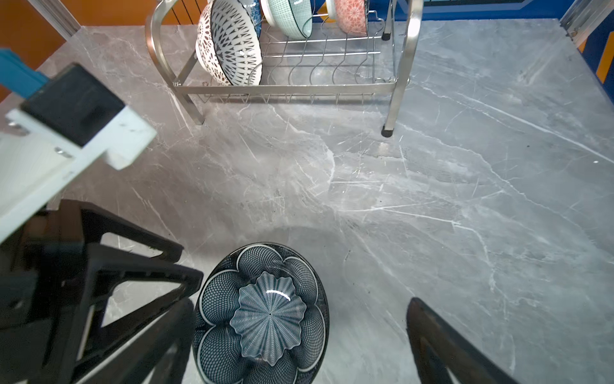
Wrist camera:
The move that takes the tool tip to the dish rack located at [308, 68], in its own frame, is 0.01 m to the right, 0.09 m up and 0.40 m forward.
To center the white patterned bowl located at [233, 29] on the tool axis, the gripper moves 0.10 m to the left and 0.14 m up.
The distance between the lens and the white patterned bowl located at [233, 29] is 0.33 m.
